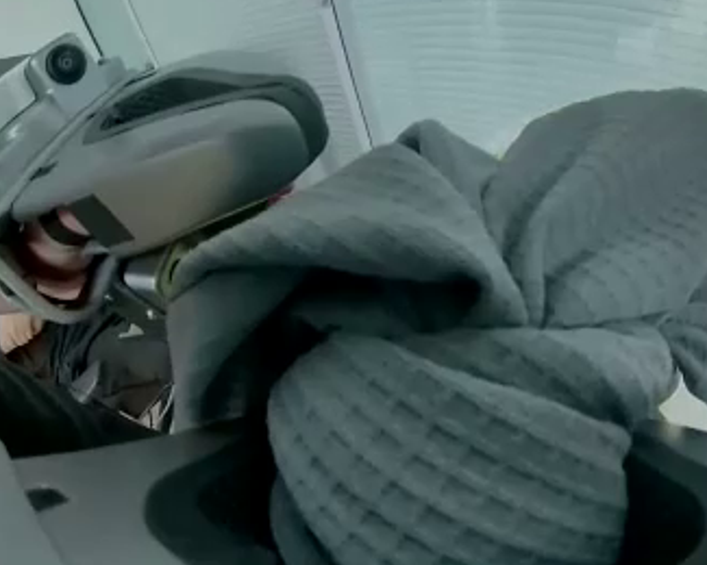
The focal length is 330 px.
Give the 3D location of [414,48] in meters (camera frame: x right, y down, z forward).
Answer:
(0.101, -0.476, 0.570)

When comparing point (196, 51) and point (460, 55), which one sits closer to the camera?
point (460, 55)

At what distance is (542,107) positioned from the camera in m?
0.498

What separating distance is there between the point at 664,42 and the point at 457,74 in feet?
1.268

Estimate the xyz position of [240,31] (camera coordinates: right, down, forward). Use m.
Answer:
(-0.362, -0.692, 0.805)

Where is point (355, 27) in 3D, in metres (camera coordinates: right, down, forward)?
(-0.024, -0.545, 0.603)

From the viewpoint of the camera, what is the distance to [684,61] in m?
0.268

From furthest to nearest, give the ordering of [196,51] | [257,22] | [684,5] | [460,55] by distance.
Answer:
[196,51], [257,22], [460,55], [684,5]

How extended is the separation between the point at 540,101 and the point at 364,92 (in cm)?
42.2

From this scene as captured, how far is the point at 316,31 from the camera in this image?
26.06 inches

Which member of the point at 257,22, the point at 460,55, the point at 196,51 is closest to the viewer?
the point at 460,55

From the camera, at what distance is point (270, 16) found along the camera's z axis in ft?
2.298

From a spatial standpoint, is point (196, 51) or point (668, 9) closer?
point (668, 9)

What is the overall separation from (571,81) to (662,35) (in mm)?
175

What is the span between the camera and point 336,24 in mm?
606

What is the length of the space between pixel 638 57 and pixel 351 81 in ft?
1.995

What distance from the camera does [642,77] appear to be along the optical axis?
1.094 ft

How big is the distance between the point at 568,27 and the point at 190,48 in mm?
1207

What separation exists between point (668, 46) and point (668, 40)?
0.011m

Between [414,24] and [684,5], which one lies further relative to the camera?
[414,24]

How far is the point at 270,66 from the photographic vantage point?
2.773ft

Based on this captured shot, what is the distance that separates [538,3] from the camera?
0.359 m

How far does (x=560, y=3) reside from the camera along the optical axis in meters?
0.338
